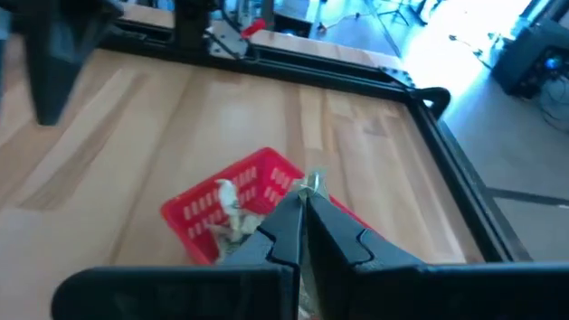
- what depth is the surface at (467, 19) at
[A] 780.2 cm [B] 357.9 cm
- [B] 357.9 cm
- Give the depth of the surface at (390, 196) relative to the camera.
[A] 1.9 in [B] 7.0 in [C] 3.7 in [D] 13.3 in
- [D] 13.3 in
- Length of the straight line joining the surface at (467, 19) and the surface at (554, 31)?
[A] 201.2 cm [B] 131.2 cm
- [B] 131.2 cm
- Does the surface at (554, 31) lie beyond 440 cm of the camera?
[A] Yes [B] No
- [B] No
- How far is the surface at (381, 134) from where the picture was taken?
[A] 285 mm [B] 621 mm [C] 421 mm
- [C] 421 mm
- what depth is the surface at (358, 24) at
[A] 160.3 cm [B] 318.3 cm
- [B] 318.3 cm
